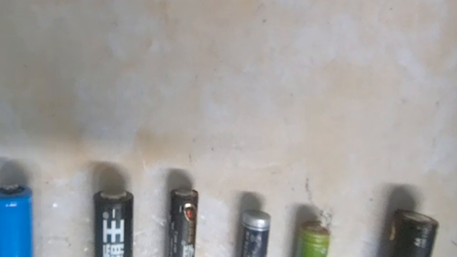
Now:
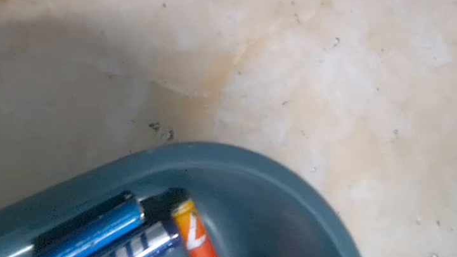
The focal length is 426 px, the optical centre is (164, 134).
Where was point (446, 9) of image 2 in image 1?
out of view
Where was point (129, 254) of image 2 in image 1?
out of view
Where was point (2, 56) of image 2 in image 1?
out of view
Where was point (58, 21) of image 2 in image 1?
out of view
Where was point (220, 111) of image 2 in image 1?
out of view
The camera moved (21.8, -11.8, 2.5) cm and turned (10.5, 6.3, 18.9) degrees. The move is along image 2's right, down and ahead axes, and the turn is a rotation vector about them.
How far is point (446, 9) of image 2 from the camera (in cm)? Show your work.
Same point in image 1: out of view, so can't triangulate
Depth by eye ≈ 20.2 cm
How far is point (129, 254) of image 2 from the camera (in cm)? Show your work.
Same point in image 1: out of view, so can't triangulate
Depth by eye ≈ 15.4 cm
